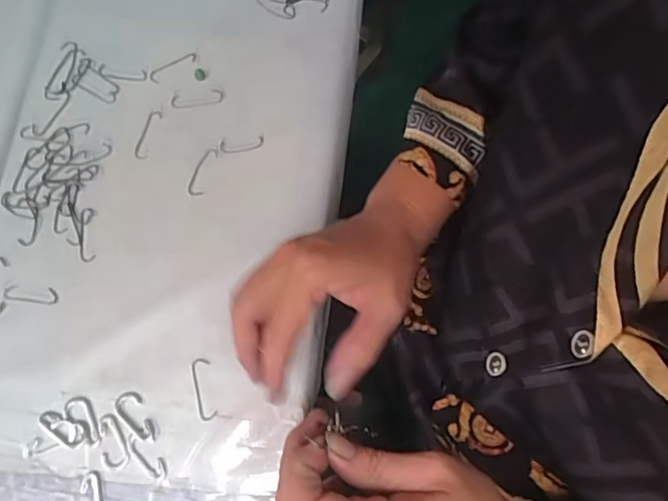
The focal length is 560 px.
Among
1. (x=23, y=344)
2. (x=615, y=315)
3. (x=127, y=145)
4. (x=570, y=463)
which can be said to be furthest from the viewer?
(x=127, y=145)

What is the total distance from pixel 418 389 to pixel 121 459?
23.0 centimetres

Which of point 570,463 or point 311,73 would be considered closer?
point 570,463

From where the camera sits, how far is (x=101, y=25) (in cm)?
47.1

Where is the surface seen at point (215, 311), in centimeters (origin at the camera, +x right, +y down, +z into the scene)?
(-8.5, 4.4, 40.3)

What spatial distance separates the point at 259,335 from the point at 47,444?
0.187 metres

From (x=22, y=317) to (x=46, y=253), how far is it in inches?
1.94

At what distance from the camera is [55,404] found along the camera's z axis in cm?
38.9

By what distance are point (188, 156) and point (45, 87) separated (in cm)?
13.5

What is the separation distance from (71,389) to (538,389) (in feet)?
1.007

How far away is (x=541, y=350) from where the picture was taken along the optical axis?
0.279m

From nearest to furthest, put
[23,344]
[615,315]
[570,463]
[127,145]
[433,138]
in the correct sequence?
[615,315], [570,463], [433,138], [23,344], [127,145]

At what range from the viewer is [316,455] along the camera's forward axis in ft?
0.834

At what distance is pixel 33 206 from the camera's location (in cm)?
43.0

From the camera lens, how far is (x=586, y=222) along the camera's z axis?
0.829 ft

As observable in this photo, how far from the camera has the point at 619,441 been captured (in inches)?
10.56

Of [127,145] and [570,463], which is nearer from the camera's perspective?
[570,463]

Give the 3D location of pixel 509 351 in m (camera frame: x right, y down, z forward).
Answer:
(0.097, 0.056, 0.311)

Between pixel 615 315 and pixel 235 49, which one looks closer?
pixel 615 315

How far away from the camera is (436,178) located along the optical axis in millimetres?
338

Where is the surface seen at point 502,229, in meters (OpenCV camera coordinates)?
(0.085, -0.011, 0.283)

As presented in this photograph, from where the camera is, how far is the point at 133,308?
40.6 centimetres

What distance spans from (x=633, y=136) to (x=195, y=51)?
36.1 centimetres
